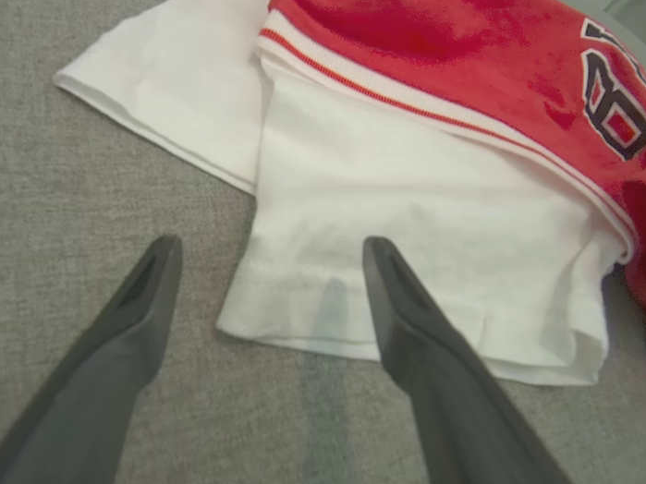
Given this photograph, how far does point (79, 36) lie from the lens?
13.1cm

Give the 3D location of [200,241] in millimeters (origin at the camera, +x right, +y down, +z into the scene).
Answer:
(-32, 0, 117)

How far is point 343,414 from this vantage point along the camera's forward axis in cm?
11.6

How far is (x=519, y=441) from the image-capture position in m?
0.068

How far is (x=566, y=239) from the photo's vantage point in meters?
0.161

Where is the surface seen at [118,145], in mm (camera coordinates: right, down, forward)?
(-57, -27, 119)

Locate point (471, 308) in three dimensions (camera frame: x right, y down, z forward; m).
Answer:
(0.043, 0.020, 0.141)

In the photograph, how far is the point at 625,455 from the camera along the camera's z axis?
0.531 ft

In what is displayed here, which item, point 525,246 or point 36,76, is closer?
point 36,76

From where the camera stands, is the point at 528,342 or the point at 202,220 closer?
the point at 202,220

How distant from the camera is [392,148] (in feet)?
0.497

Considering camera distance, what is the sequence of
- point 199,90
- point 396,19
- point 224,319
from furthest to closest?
point 396,19 > point 199,90 > point 224,319

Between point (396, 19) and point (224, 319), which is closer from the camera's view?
point (224, 319)

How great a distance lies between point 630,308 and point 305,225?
0.502 ft

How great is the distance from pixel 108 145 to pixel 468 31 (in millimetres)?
151

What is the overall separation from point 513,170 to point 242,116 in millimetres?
96

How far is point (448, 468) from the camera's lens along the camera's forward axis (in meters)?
0.071

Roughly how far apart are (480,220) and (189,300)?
92mm

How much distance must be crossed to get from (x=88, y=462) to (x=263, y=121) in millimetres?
110

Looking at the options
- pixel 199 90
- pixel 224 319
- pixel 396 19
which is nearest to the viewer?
pixel 224 319

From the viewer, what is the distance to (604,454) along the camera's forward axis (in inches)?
6.17

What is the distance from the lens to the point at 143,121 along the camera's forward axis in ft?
0.401

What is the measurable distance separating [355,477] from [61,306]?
0.079 metres
